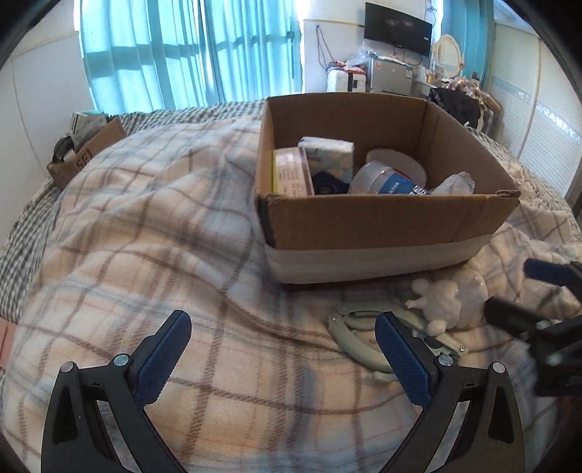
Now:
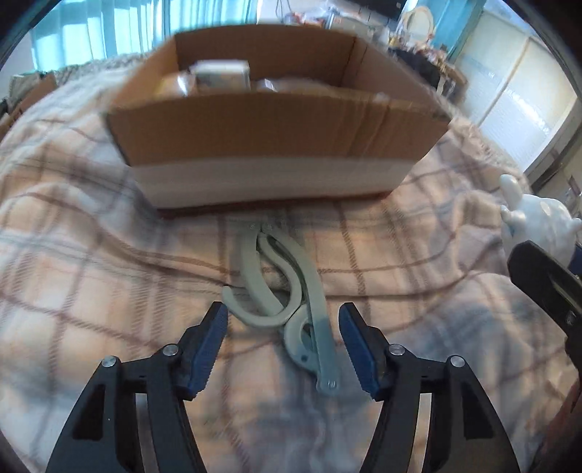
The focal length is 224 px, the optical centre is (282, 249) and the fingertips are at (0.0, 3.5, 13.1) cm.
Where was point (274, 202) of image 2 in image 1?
[386, 277]
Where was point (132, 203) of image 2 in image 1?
[259, 277]
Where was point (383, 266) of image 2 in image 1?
[467, 327]
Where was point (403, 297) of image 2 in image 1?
[481, 350]
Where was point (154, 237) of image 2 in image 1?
[282, 310]
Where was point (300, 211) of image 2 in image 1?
[403, 284]
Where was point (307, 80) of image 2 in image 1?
[393, 152]
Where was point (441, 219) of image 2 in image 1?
[509, 277]
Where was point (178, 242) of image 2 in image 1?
[305, 316]
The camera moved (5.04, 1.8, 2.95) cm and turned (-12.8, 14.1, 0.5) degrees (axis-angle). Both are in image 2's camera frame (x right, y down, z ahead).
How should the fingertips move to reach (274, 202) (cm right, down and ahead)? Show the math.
In image 1: (386, 277)
Lens distortion: too large to triangulate
Estimated depth ≈ 17.0 cm
Right of the camera = (x − centre x) × depth / focal length = (274 − 282) × 17.0 / 224 = -0.6 cm
Down from the camera = (y − centre y) × depth / focal length = (202 − 249) × 17.0 / 224 = -3.6 cm
From the fingertips = (right, down, depth) − fingertips = (-0.6, -3.6, 17.0) − (0.0, 3.5, 13.1) = (-0.6, -7.1, 3.9) cm
Would the fingertips close on that exact spot? no
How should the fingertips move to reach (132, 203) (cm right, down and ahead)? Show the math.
In image 1: (259, 277)
Lens distortion: too large to triangulate
Estimated depth ≈ 13.8 cm
Right of the camera ≈ -11.2 cm
Down from the camera ≈ -3.4 cm
From the fingertips = (right, down, depth) − fingertips = (-11.2, -3.4, 13.8) − (0.0, 3.5, 13.1) = (-11.2, -6.9, 0.7) cm
Would the fingertips close on that exact spot? no
